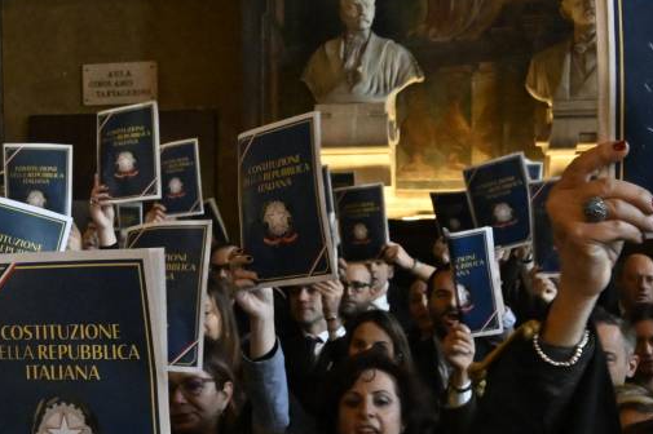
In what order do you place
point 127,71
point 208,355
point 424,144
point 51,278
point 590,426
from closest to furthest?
point 590,426 < point 51,278 < point 208,355 < point 424,144 < point 127,71

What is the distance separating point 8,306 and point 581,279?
86 centimetres

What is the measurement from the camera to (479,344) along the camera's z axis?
184 inches

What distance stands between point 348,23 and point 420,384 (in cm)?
665

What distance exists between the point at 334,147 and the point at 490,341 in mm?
4867

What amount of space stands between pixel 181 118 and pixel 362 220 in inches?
242

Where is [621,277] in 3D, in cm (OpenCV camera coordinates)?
(127, 26, 469)

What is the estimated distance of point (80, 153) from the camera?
1164 cm

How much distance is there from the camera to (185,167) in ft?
19.9

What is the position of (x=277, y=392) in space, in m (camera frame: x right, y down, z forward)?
(-0.15, 0.52, 3.11)

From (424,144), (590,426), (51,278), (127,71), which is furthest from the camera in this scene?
(127,71)

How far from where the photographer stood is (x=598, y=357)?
4.49 ft

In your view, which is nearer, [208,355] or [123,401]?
[123,401]

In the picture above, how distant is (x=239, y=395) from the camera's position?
10.2ft

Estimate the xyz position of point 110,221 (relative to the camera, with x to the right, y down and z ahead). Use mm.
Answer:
(-1125, 24, 5493)

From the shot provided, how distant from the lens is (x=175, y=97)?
11.5 meters

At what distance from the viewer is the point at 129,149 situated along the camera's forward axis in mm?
5627

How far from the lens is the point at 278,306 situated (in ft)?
19.1

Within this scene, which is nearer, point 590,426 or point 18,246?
point 590,426

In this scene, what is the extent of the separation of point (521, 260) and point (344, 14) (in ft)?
13.1

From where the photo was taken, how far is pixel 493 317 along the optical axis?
4.37 meters

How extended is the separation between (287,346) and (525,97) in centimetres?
543
